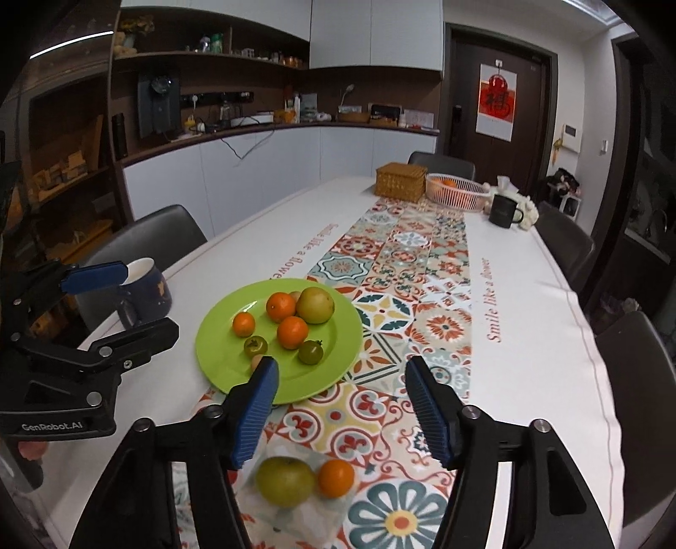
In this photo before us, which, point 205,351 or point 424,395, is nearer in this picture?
point 424,395

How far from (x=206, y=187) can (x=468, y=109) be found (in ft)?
6.76

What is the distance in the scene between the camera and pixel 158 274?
1.091ft

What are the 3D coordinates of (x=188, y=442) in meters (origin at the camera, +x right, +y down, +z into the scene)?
(-0.046, 0.045, 0.058)

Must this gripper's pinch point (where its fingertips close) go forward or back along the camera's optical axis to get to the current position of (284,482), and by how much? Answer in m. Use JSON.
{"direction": "forward", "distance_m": 0.027}

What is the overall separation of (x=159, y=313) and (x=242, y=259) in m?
0.21

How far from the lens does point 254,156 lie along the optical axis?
1.22m

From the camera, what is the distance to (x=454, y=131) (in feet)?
5.77

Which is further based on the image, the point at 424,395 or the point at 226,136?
the point at 226,136

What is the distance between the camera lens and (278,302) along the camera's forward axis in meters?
0.33

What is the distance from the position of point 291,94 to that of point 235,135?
122.5 centimetres

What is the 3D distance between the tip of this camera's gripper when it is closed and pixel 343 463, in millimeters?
125

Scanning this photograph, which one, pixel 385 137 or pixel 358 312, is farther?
pixel 385 137

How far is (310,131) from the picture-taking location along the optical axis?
1.61 m

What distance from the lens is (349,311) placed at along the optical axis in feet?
1.16

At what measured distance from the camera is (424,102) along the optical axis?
1574 mm

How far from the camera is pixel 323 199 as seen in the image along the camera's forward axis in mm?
803

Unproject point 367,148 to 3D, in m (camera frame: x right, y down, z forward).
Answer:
(0.193, -1.065, 1.729)

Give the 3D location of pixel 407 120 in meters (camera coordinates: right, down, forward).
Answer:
(0.519, -1.338, 1.684)

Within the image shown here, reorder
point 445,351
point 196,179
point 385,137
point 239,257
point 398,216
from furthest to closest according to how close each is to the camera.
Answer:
point 385,137
point 196,179
point 398,216
point 239,257
point 445,351

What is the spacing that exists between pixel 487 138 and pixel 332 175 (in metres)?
1.39

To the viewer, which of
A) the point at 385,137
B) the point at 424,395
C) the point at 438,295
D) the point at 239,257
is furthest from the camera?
the point at 385,137

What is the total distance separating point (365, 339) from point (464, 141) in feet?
7.26

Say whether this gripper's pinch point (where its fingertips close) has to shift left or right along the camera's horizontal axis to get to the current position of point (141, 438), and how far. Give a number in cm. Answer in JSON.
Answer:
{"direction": "left", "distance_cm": 6.5}

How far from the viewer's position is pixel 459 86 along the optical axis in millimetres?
1505

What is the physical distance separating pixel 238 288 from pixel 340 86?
2156 mm

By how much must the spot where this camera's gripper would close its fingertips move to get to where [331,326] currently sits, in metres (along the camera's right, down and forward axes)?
(-0.014, 0.011, 0.214)
